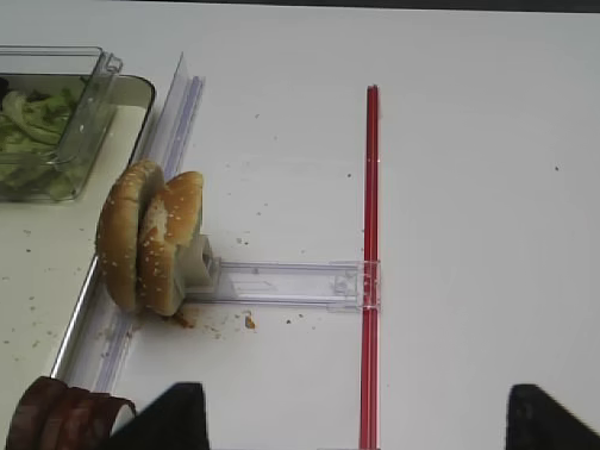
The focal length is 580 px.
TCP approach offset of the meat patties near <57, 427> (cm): 13.4
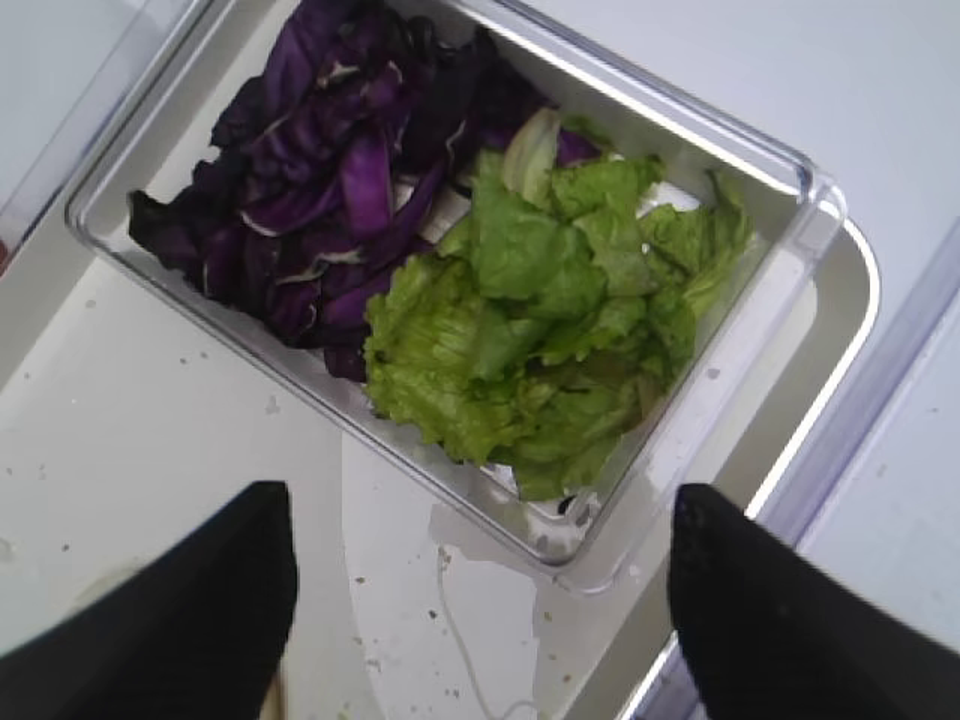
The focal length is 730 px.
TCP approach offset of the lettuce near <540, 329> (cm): 11.3
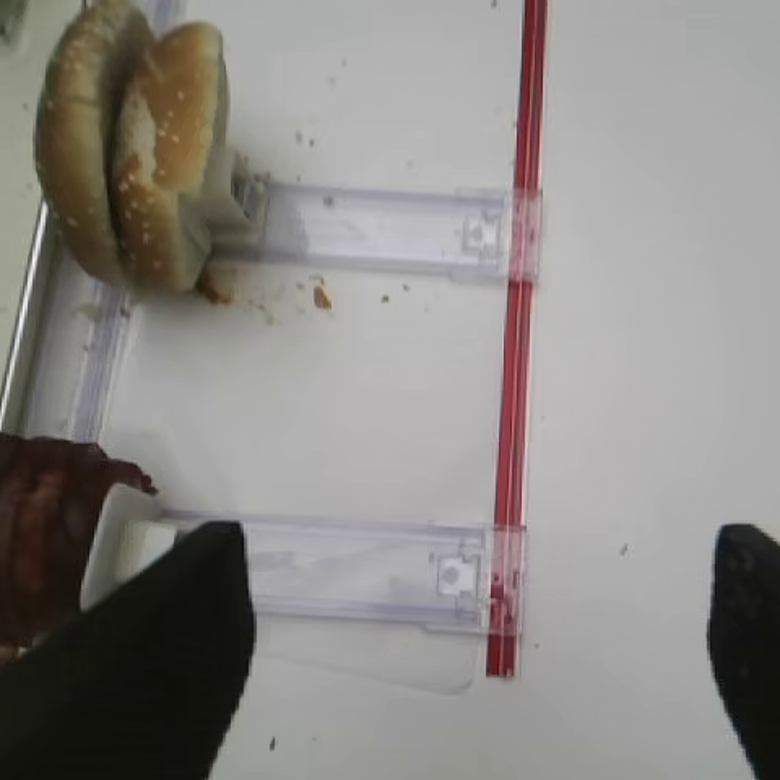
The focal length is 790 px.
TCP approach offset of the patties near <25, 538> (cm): 10.1
